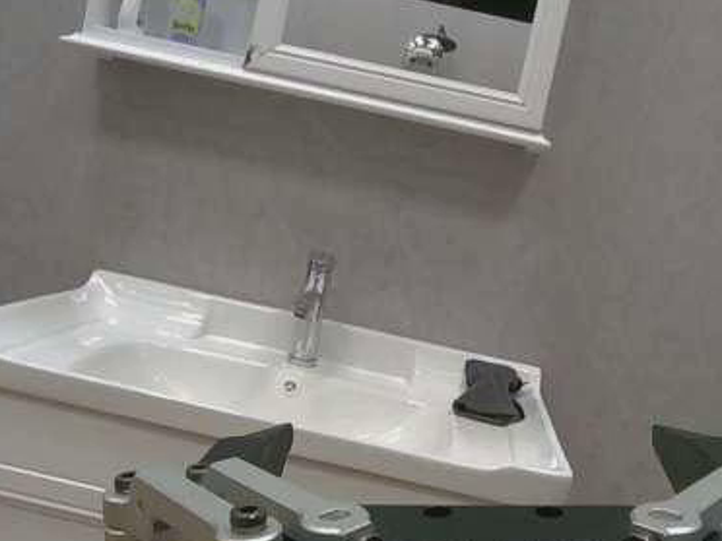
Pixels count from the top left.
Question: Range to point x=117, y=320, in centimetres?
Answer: Approximately 121.1 centimetres

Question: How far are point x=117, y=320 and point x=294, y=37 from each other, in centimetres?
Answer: Approximately 51.1 centimetres

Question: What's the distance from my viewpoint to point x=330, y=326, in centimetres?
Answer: Approximately 121.2 centimetres

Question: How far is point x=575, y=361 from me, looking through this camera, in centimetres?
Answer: Approximately 118.0 centimetres

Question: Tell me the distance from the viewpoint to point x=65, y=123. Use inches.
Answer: Approximately 49.9 inches

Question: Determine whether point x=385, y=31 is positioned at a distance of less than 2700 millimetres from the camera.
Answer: Yes

